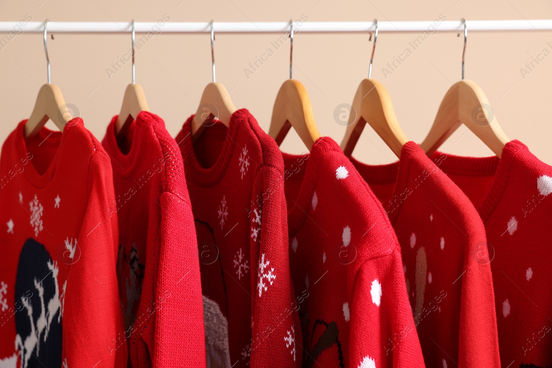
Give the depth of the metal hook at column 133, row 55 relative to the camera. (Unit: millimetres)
848
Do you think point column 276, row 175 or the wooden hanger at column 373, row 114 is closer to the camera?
point column 276, row 175
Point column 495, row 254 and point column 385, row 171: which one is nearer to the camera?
point column 495, row 254
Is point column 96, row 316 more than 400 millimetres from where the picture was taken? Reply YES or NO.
YES
